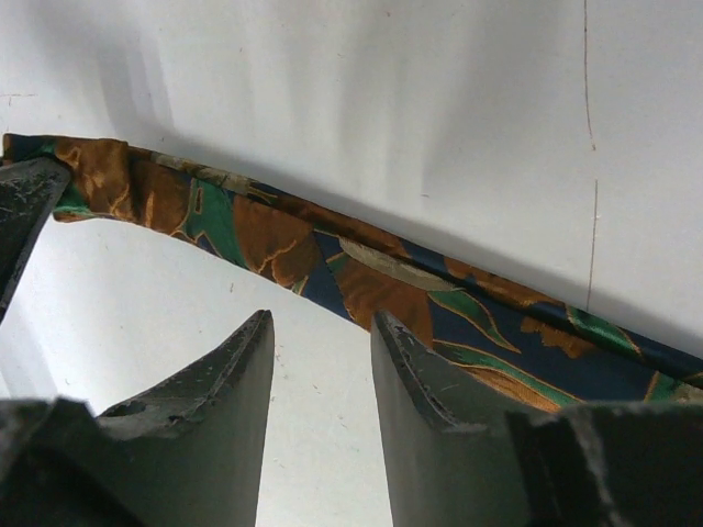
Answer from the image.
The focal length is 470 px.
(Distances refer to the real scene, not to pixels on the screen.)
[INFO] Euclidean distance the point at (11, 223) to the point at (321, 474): 7 inches.
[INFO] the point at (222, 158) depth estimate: 8 inches.
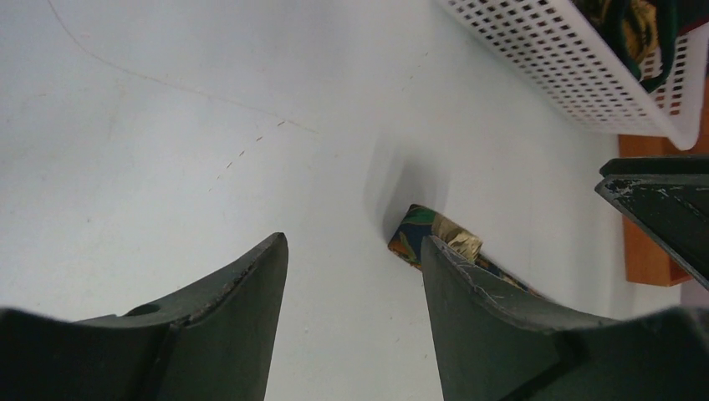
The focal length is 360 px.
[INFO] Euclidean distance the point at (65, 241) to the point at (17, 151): 2 inches.
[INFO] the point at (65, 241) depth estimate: 7 inches.
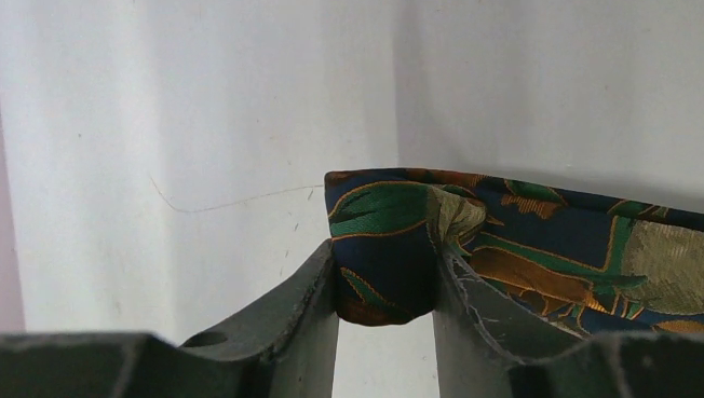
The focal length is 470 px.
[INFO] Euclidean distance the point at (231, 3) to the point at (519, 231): 8 inches.
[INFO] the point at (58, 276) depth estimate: 16 inches.
